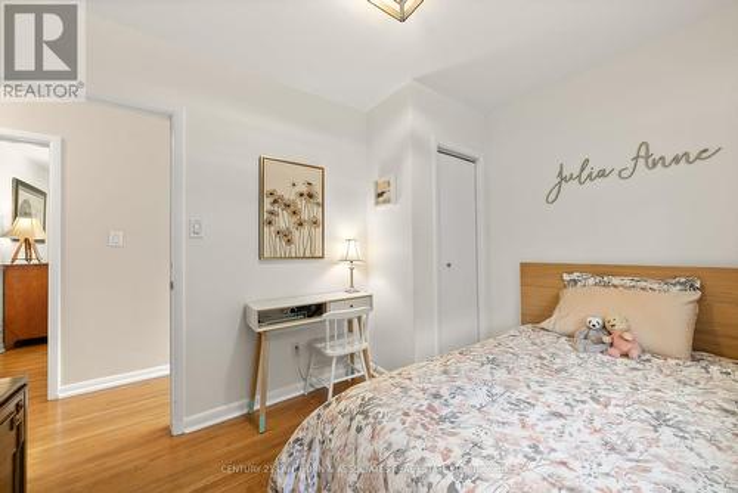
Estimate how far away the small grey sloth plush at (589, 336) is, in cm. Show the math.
Endpoints: (591, 316), (591, 352)
Real size: about 20.2 cm
Apparent size = 352 - 316 = 36 px
Focal length: about 290 px
Depth = focal length * real size / apparent size = 290 * 20.2 / 36 = 162.7 cm
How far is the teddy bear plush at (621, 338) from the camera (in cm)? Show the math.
Endpoints: (620, 317), (620, 357)
Real size: about 21.2 cm
Apparent size = 357 - 317 = 40 px
Depth = focal length * real size / apparent size = 290 * 21.2 / 40 = 153.7 cm
